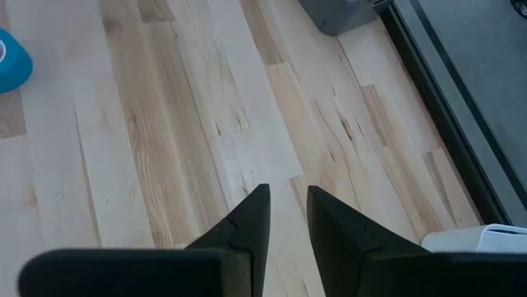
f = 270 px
approach-axis distance from the jaw tips to the white bin at x=491, y=238 - 143 millimetres
Cam-frame end effector up/down to face the grey bin at x=339, y=16 - up
fingertip approach distance the roll - 176 millimetres
